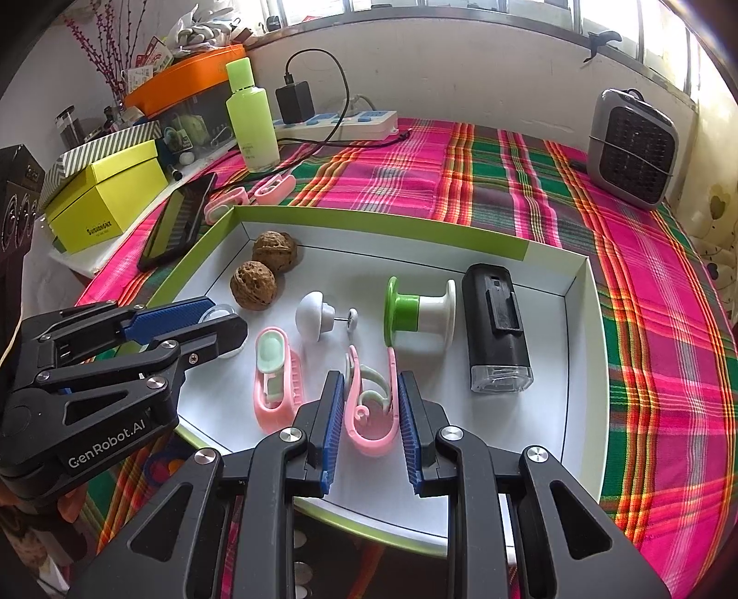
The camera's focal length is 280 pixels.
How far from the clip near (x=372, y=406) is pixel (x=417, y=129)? 15.3 inches or so.
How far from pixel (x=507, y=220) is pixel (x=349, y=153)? 8.0 inches or so.
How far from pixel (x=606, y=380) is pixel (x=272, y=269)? 7.4 inches or so.
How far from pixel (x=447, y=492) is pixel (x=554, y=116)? 22.5 inches or so.
